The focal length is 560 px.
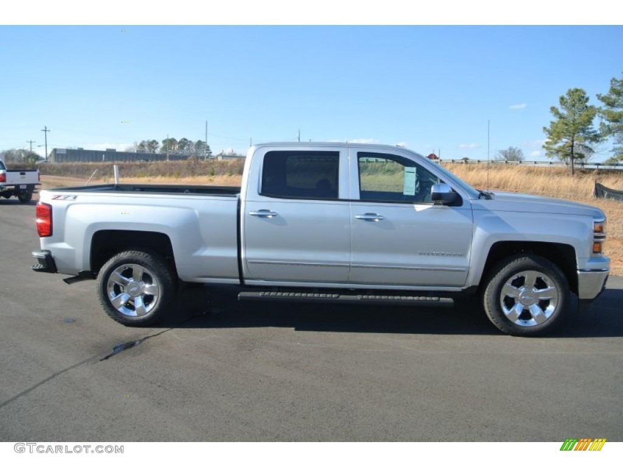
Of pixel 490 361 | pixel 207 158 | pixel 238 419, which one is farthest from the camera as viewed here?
pixel 207 158

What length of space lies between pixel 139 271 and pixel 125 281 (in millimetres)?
201

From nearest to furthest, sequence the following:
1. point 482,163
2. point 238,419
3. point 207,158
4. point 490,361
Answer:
point 238,419 < point 490,361 < point 482,163 < point 207,158

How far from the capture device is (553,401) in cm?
434

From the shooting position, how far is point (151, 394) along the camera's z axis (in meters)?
4.38

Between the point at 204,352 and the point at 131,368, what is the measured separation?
2.30 ft

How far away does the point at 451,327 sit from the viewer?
6234mm

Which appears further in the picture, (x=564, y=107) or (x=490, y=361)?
(x=564, y=107)

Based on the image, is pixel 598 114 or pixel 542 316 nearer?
pixel 542 316

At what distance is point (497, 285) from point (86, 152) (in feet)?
271

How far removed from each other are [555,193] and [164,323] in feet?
68.2

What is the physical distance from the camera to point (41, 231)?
6.14 meters

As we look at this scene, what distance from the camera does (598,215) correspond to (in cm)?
584

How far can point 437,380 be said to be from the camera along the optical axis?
15.5 feet

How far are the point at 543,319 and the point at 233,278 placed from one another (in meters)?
3.29

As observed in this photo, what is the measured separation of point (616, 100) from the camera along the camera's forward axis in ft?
132

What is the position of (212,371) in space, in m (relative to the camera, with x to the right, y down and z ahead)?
(-0.87, 1.21, 4.88)

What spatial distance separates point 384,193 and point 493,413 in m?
2.65

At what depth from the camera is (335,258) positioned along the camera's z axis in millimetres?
5828

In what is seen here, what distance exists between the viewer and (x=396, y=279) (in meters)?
5.87

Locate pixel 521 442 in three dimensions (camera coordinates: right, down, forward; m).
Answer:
(1.40, 1.40, 3.71)

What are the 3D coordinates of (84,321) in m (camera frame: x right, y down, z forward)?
(-2.56, 0.99, 6.28)
